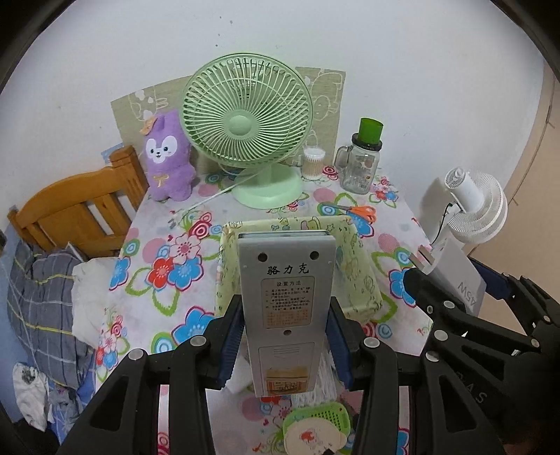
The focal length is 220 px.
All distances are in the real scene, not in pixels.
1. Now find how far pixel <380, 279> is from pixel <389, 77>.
52.1 cm
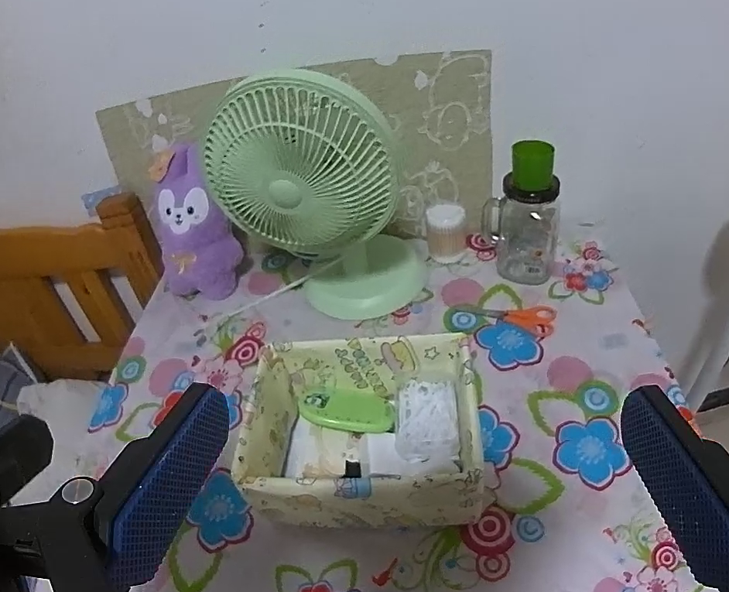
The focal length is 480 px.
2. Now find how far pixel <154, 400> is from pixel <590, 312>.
57.4 cm
